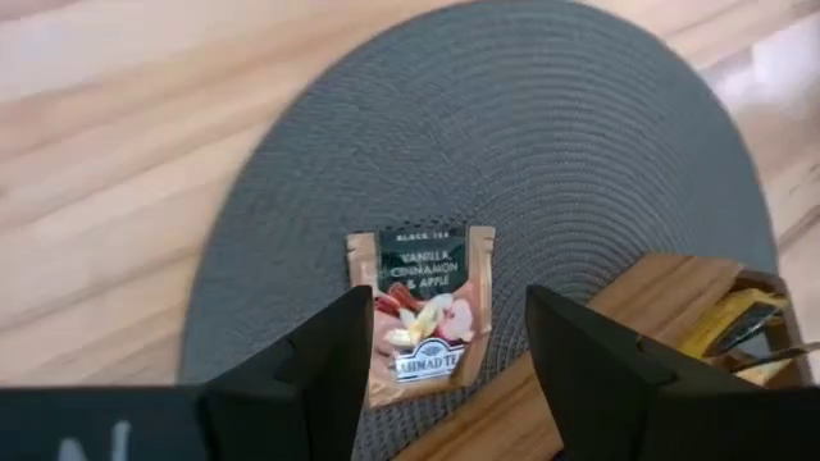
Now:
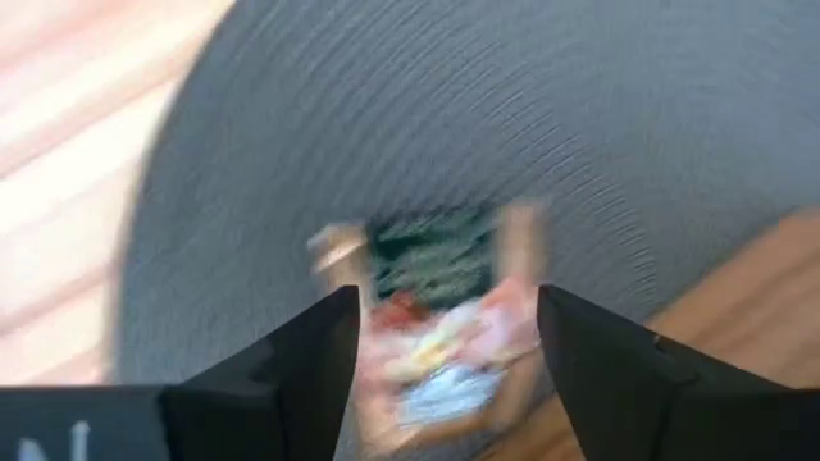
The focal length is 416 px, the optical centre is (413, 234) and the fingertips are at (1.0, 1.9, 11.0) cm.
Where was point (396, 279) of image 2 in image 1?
[395, 275]
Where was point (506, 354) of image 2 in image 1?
[468, 334]
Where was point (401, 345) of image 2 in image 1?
[396, 323]
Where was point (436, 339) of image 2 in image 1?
[420, 320]
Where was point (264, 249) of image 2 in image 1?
[309, 247]
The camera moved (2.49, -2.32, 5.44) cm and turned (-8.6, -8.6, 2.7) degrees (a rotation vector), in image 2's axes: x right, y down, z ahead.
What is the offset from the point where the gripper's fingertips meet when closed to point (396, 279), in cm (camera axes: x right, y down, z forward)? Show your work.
Same point in image 1: (395, 275)
Lens distortion: small
Corrected for the turn = (395, 275) rotated by (8.6, 8.6, -2.7) degrees = (458, 212)
Shift in y = 212 - 279 = -67 px
Pixels from centre = 212 - 234 = -22 px
Depth = (focal length × move down - pixels from centre × move ahead) / shift = (416 × (-2.32) - (-22) × 5.44) / (-67) = (-965.12 - (-119.68)) / (-67) = -845.44 / (-67) = 12.6 cm
Right of the camera = (x - centre x) × depth / focal length = (396 - 413) × 12.6 / 416 = -0.5 cm
Down from the camera = (y - centre y) × depth / focal length = (279 - 234) × 12.6 / 416 = 1.4 cm
Offset = (right, down, depth) - fingertips = (-0.5, 1.4, 12.6) - (1.0, 1.9, 11.0) = (-1.5, -0.5, 1.6) cm
If I closed now, would that point be between the fingertips? no
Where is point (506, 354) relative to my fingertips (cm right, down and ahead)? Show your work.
Same point in image 1: (468, 334)
Lens distortion: small
Corrected for the turn = (468, 334) rotated by (8.6, 8.6, -2.7) degrees = (535, 268)
Shift in y = 268 - 354 = -86 px
Pixels from centre = 268 - 234 = 34 px
Depth = (focal length × move down - pixels from centre × move ahead) / shift = (416 × (-2.32) - 34 × 5.44) / (-86) = (-965.12 - 184.96) / (-86) = -1150.08 / (-86) = 13.4 cm
Right of the camera = (x - centre x) × depth / focal length = (506 - 413) × 13.4 / 416 = 3.0 cm
Down from the camera = (y - centre y) × depth / focal length = (354 - 234) × 13.4 / 416 = 3.9 cm
Offset = (right, down, depth) - fingertips = (3.0, 3.9, 13.4) - (1.0, 1.9, 11.0) = (2.0, 2.0, 2.4) cm
If I closed now, would that point be between the fingertips? no
